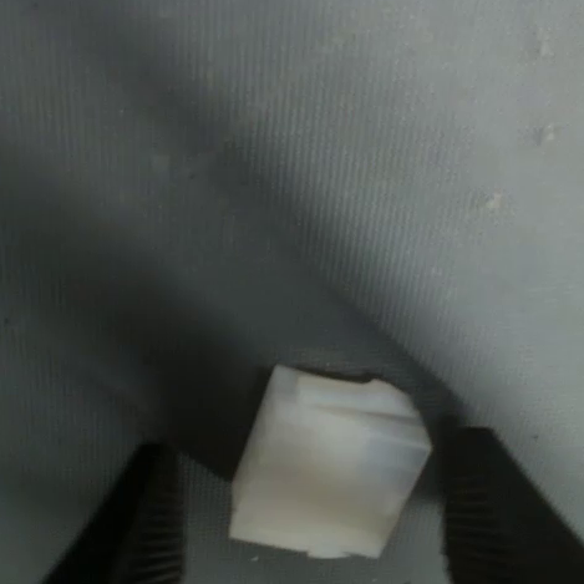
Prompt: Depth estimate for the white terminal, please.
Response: approximately 10.8 cm

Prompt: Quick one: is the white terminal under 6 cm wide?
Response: yep

